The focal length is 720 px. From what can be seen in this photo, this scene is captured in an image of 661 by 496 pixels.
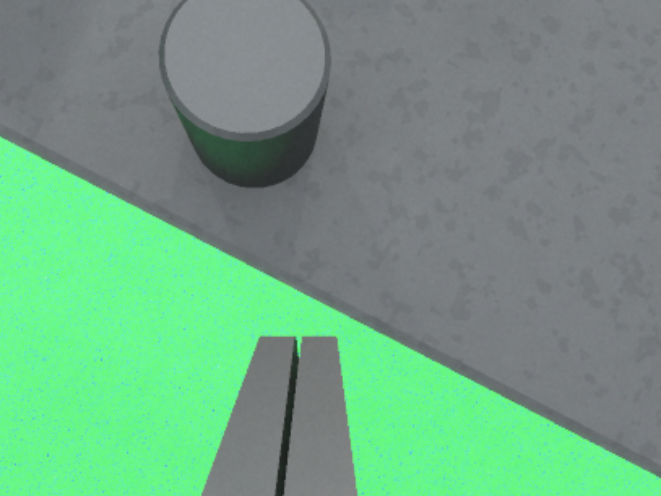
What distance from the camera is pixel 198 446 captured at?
96.6 cm

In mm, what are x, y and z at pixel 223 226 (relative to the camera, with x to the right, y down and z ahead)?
(-31, -6, 210)

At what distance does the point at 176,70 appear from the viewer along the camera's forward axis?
6.11 inches

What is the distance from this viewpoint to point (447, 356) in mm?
211

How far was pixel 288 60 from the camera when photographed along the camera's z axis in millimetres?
157

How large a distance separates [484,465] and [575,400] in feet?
2.729

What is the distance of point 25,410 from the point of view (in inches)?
37.61

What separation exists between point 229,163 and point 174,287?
2.722 feet

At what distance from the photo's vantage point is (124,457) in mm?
958

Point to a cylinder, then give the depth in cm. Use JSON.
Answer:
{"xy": [247, 77], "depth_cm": 15.6}

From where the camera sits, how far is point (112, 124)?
211 millimetres

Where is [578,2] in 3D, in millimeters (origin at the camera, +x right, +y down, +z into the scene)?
(78, -77, 225)

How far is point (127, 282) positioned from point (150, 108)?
806 millimetres

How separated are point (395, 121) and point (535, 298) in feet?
0.223

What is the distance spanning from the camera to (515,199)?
0.217 meters
